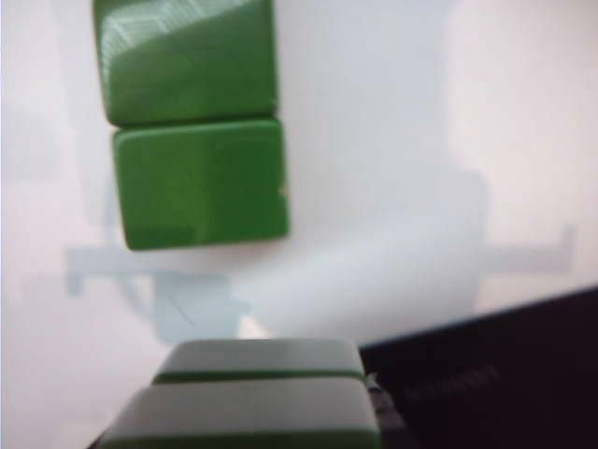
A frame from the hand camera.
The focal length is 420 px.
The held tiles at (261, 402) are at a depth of 72 millimeters.
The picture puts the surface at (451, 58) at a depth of 149 millimeters.
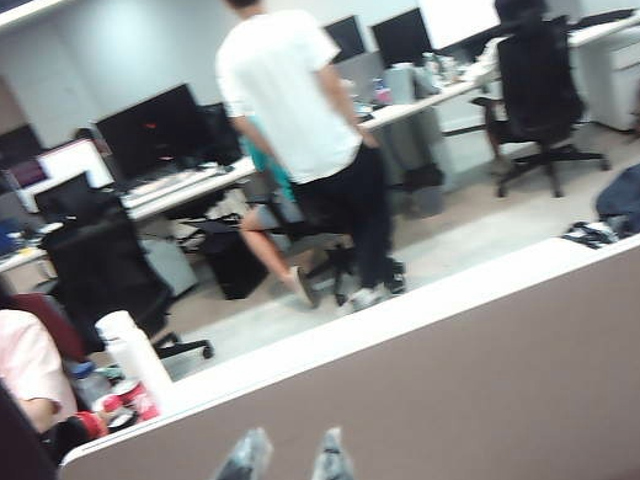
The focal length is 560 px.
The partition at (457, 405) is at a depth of 577 millimeters.
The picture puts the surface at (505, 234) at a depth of 2842 millimeters.
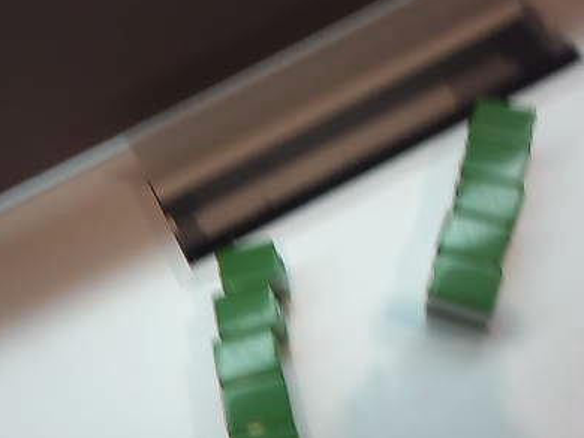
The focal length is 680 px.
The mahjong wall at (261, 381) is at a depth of 448 millimeters.
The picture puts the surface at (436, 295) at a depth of 464 millimeters.
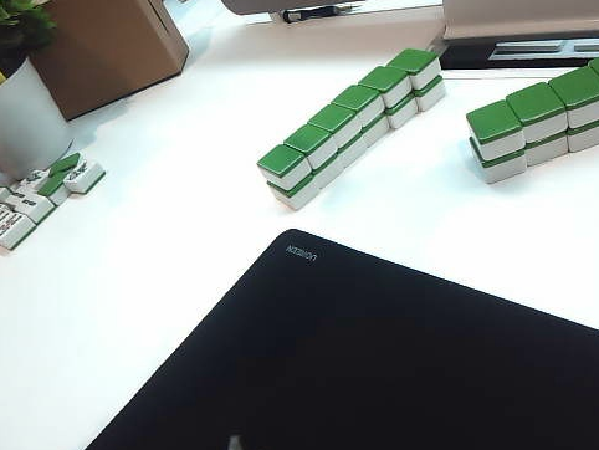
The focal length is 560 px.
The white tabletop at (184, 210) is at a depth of 625 millimeters.
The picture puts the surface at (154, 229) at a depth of 622 millimeters.
